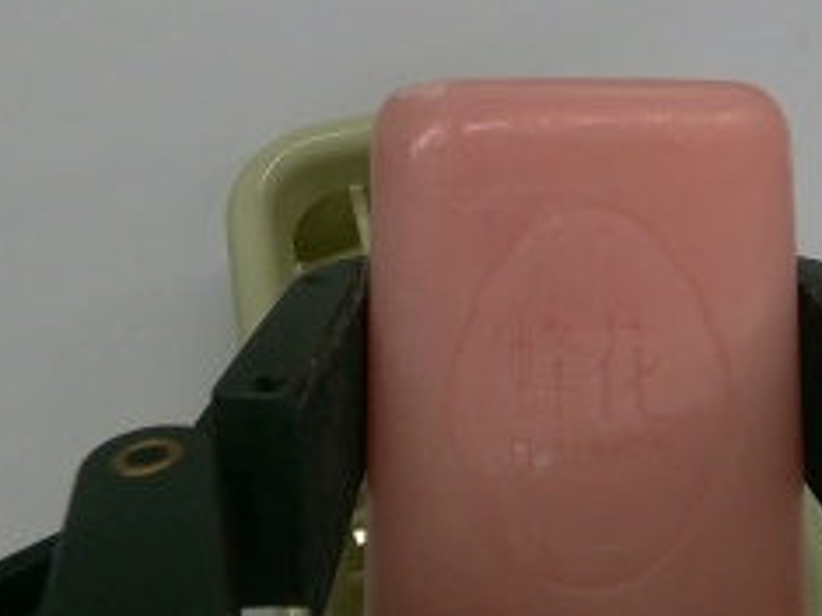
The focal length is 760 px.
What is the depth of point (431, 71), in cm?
19.8
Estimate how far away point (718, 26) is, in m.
0.206
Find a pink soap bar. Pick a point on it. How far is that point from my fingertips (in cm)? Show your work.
Where the fingertips would meet: pixel (558, 320), depth ≈ 11.4 cm
Pink soap bar: pixel (582, 561), depth ≈ 7.8 cm
Forward = object depth − fingertip depth = 7.8 − 11.4 = -3.6 cm
Right of the fingertips ≈ 0.0 cm
Down from the fingertips ≈ 2.3 cm
Straight-line distance = √(forward² + right² + down²) = √((-3.6)² + 0.0² + 2.3²) = 4.3 cm
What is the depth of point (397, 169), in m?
0.086
